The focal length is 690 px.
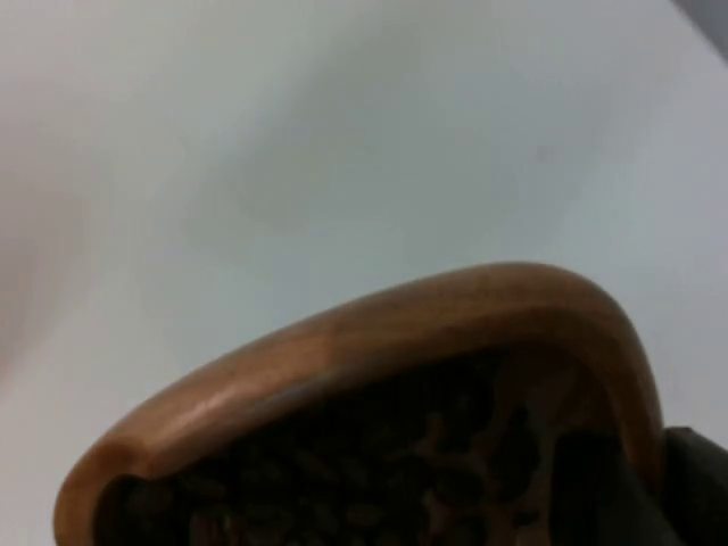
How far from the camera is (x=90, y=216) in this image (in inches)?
12.00

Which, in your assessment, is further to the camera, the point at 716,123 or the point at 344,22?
the point at 716,123

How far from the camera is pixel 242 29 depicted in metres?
0.322

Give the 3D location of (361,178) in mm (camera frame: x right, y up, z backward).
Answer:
(-1, 55, -333)

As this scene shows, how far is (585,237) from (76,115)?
25.0cm

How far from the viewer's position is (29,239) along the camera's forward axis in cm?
29.9

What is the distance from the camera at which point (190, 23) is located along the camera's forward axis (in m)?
0.316

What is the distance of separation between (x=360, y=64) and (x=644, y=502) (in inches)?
11.06

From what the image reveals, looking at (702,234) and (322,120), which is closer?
(322,120)

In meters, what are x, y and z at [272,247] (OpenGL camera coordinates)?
(-0.042, 0.021, -0.322)

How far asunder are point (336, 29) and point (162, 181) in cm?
11.0

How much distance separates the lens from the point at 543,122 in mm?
356

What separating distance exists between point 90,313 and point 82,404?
0.129ft

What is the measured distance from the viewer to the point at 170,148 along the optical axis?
313 mm

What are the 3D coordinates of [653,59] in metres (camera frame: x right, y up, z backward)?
(0.154, 0.124, -0.371)

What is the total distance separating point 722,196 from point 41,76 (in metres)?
0.344

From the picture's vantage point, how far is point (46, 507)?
29.8 cm

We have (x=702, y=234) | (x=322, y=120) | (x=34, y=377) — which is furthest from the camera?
(x=702, y=234)

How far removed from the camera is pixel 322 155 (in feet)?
1.079

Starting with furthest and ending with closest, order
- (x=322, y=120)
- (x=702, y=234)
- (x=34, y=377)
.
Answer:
(x=702, y=234) → (x=322, y=120) → (x=34, y=377)

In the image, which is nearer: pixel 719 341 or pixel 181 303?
pixel 181 303

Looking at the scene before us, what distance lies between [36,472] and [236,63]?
20.0 centimetres

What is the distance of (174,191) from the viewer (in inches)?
12.32
